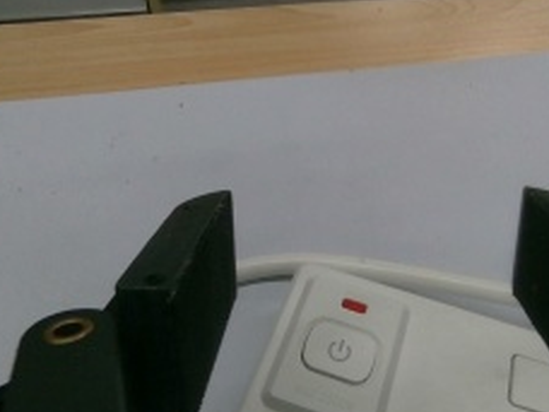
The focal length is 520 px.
The range from the camera to the small red light at (355, 304) is 0.14 m.
For the grey power button at (335, 350), the width is 0.02 m.
